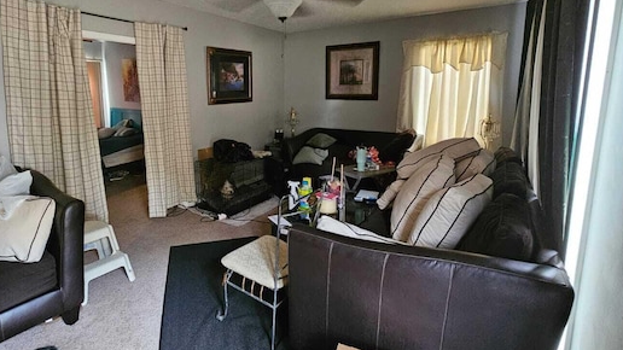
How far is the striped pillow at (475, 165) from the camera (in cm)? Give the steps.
Edge pixels: (455, 170), (494, 160)
Real size ~ 30.7 cm
Apparent size = sqrt((494 - 455)**2 + (170 - 160)**2) = 40 px
Focal length ~ 310 px
Distance from the camera = focal length * real size / apparent size = 310 * 30.7 / 40 = 237.9 cm
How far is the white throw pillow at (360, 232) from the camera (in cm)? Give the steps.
Edge pixels: (319, 217), (399, 243)
Real size ~ 38.5 cm
Apparent size = sqrt((399 - 319)**2 + (243 - 217)**2) = 84 px
Distance from the camera = focal length * real size / apparent size = 310 * 38.5 / 84 = 142.1 cm
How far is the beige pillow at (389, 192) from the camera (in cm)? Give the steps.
Edge pixels: (402, 179), (378, 208)
Real size ~ 30.5 cm
Apparent size = sqrt((402 - 378)**2 + (208 - 179)**2) = 38 px
Distance from the camera = focal length * real size / apparent size = 310 * 30.5 / 38 = 248.8 cm
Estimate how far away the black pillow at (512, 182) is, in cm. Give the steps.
Edge pixels: (509, 161), (510, 194)
Real size ~ 18.7 cm
Apparent size = sqrt((510 - 509)**2 + (194 - 161)**2) = 33 px
Distance from the camera = focal length * real size / apparent size = 310 * 18.7 / 33 = 175.7 cm
